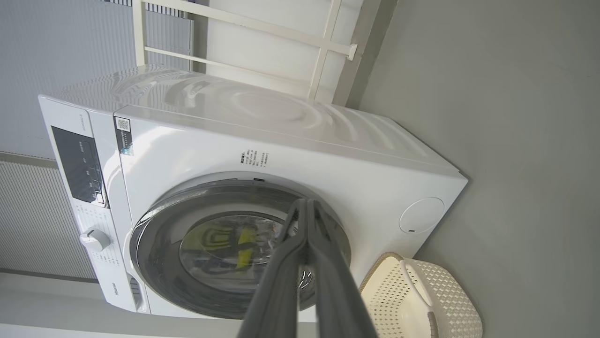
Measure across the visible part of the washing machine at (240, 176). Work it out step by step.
Physical size ≈ 82.3 cm
Opposite edges: (77, 225), (403, 129)
Apparent size = √((403 - 77)² + (225 - 129)²) = 340 px
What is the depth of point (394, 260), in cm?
52.3
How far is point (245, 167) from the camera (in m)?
0.423
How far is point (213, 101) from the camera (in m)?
0.515
